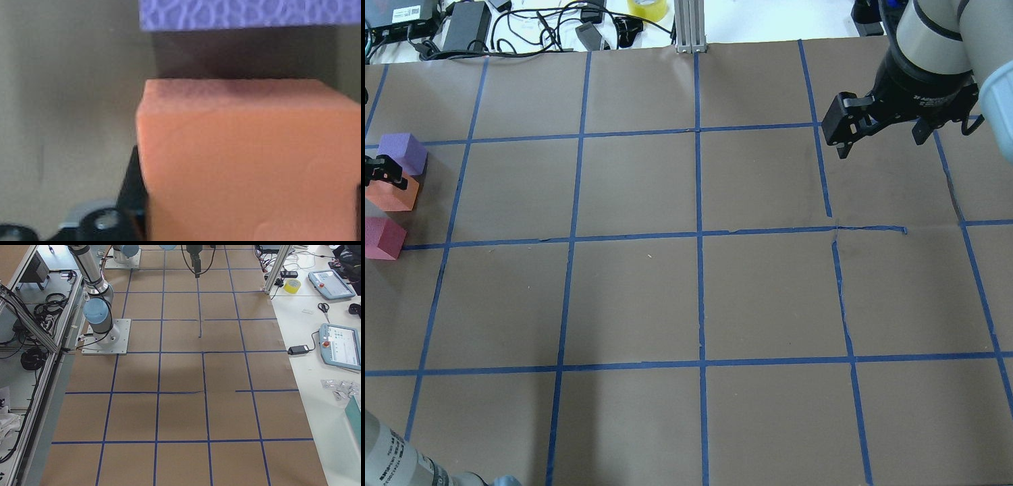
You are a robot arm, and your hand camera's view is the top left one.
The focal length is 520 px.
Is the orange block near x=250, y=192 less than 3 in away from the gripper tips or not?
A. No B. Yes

B. Yes

